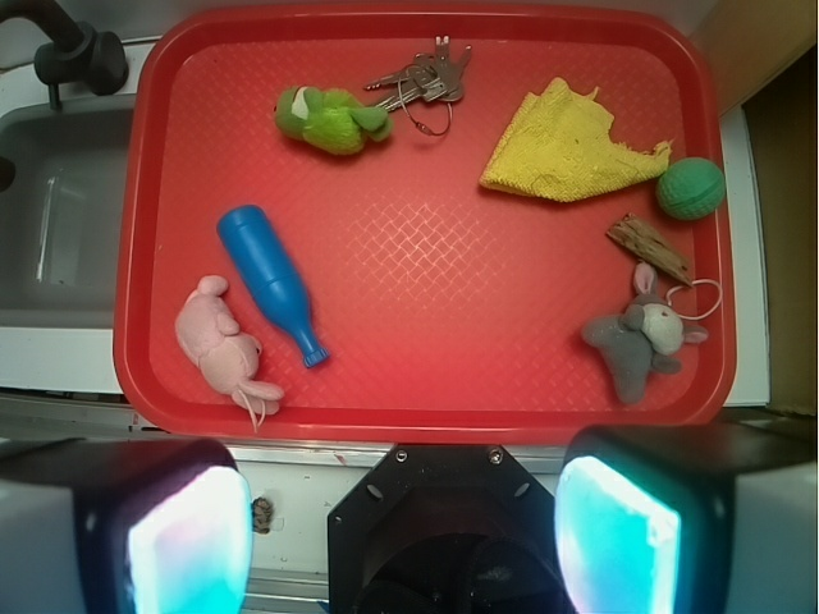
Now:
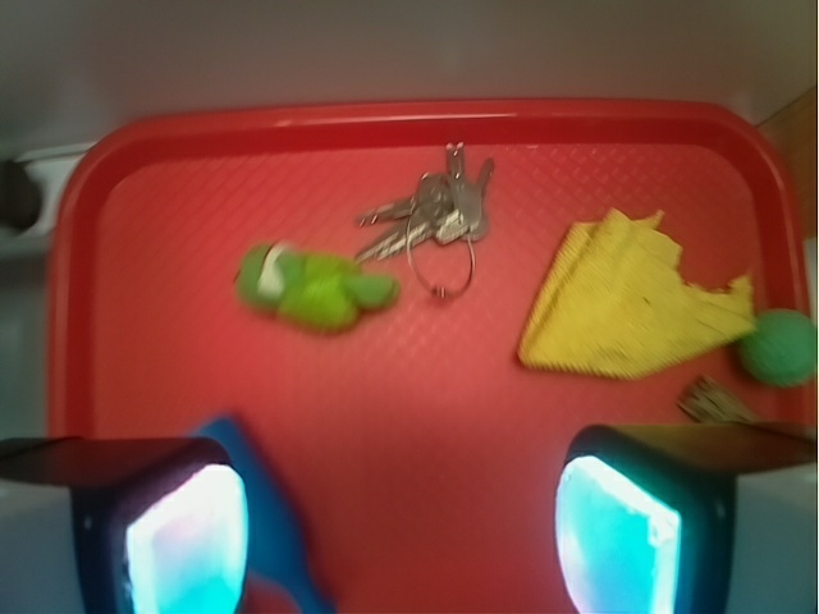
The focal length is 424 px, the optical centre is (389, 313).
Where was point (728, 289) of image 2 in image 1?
[653, 152]
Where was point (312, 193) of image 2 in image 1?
[333, 67]
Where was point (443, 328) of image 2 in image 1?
[424, 165]
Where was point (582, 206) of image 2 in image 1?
[538, 85]
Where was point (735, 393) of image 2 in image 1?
[657, 228]
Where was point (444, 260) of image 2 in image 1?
[429, 114]
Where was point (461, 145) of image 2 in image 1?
[446, 37]
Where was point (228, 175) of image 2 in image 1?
[271, 53]
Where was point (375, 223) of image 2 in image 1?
[379, 88]
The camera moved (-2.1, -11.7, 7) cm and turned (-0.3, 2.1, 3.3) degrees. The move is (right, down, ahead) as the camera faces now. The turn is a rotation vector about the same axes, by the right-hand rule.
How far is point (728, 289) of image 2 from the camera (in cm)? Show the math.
Match in image 1: (653, 152)
Lens distortion: too large to triangulate
Estimated depth ≈ 22.8 cm
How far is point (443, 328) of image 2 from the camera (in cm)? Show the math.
Match in image 1: (424, 165)
Lens distortion: small
Corrected for the turn = (424, 165) rotated by (0.3, -2.1, -3.3) degrees = (400, 161)
Disparity in y = 161 - 328 = -167 px
Pixels from centre = 161 - 313 = -152 px
Depth = (focal length × move down - pixels from centre × move ahead) / disparity = (424 × (-11.7) - (-152) × 7) / (-167) = (-4960.8 - (-1064)) / (-167) = -3896.8 / (-167) = 23.3 cm
